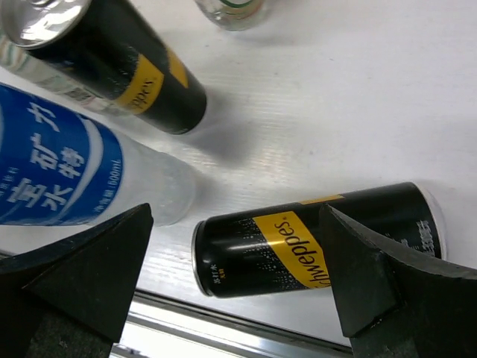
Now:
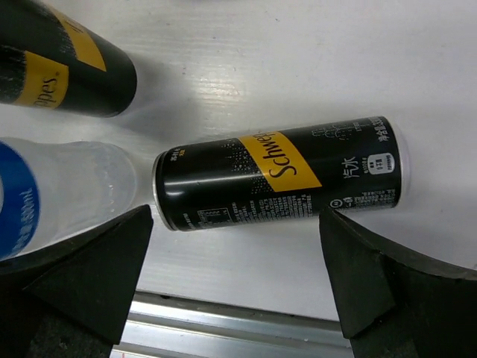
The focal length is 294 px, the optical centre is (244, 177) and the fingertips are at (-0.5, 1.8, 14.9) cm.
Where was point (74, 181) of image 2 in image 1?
[148, 172]
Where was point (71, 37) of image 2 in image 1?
[169, 55]
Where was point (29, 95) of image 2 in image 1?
[131, 92]
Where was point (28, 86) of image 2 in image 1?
[134, 83]
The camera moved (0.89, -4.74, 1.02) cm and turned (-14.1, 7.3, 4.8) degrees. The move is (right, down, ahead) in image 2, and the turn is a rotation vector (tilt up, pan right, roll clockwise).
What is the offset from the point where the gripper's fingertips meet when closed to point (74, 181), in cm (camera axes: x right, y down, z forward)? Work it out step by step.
Same point in image 1: (148, 172)
Lens distortion: small
Without the rotation = (148, 172) rotated by (14.1, -7.3, -4.8) degrees = (97, 106)
Disparity in y = 106 - 181 = -75 px
Pixels from centre = 106 - 177 = -71 px
Depth = (focal length · move down - pixels from centre · move ahead) / disparity = (294 · (-4.74) - (-71) · 1.02) / (-75) = (-1393.56 - (-72.42)) / (-75) = -1321.14 / (-75) = 17.6 cm
Right of the camera = (x - centre x) · depth / focal length = (74 - 244) · 17.6 / 294 = -10.2 cm
Down from the camera = (y - centre y) · depth / focal length = (181 - 177) · 17.6 / 294 = 0.2 cm
From the fingertips = (right, down, depth) - fingertips = (-10.2, 0.2, 17.6) - (-0.5, 1.8, 14.9) = (-9.7, -1.6, 2.7) cm
Would the fingertips close on that exact spot? no
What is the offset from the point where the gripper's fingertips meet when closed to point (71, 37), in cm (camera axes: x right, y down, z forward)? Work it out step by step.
Same point in image 1: (169, 55)
Lens distortion: small
Without the rotation = (169, 55) rotated by (14.1, -7.3, -4.8) degrees = (97, -40)
Disparity in y = -40 - 37 = -77 px
Pixels from centre = -40 - 177 = -217 px
Depth = (focal length · move down - pixels from centre · move ahead) / disparity = (294 · (-4.74) - (-217) · 1.02) / (-77) = (-1393.56 - (-221.34)) / (-77) = -1172.22 / (-77) = 15.2 cm
Right of the camera ≈ -9.1 cm
Down from the camera ≈ -7.3 cm
From the fingertips = (right, down, depth) - fingertips = (-9.1, -7.3, 15.2) - (-0.5, 1.8, 14.9) = (-8.6, -9.1, 0.3) cm
Would the fingertips close on that exact spot? no
